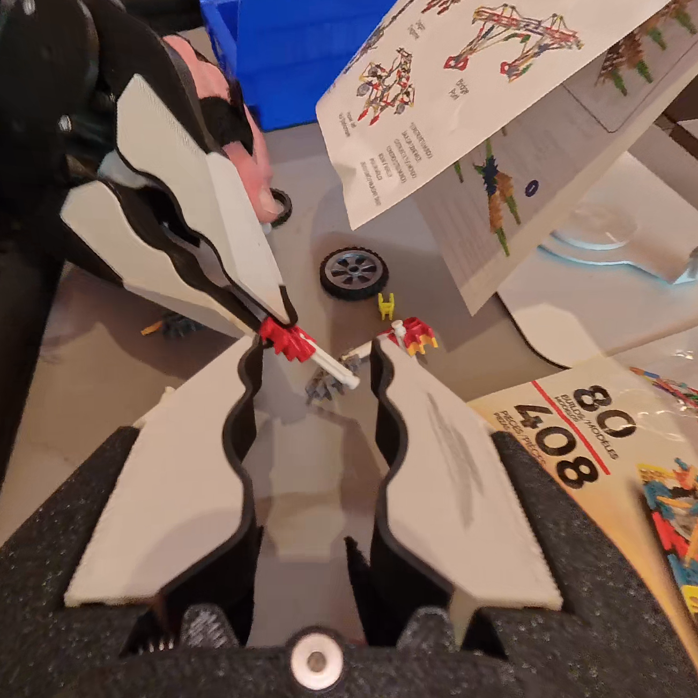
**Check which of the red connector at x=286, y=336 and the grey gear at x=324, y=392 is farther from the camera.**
grey gear

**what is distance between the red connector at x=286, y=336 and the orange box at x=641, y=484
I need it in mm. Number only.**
177

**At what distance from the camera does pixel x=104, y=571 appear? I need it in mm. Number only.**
60

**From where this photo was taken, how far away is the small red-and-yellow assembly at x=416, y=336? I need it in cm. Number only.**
23.4

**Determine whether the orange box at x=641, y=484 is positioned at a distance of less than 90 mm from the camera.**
No.

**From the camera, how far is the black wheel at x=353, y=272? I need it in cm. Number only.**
29.6

